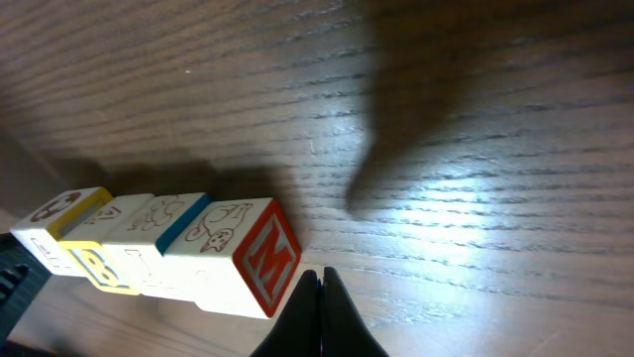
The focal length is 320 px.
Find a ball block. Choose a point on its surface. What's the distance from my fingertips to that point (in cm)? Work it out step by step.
Where the fingertips would meet: at (313, 295), depth ~ 9.5 cm
Ball block: at (140, 239), depth ~ 10.5 cm
Ahead = object depth - fingertip depth = 10.5 - 9.5 = 1.0 cm
Right of the fingertips ~ -5.7 cm
Down from the fingertips ~ -1.4 cm
Total distance = sqrt(ahead**2 + right**2 + down**2) = sqrt(1.0**2 + (-5.7)**2 + (-1.4)**2) = 6.0 cm
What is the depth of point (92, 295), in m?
0.236
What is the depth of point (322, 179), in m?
0.102
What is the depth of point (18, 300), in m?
0.147
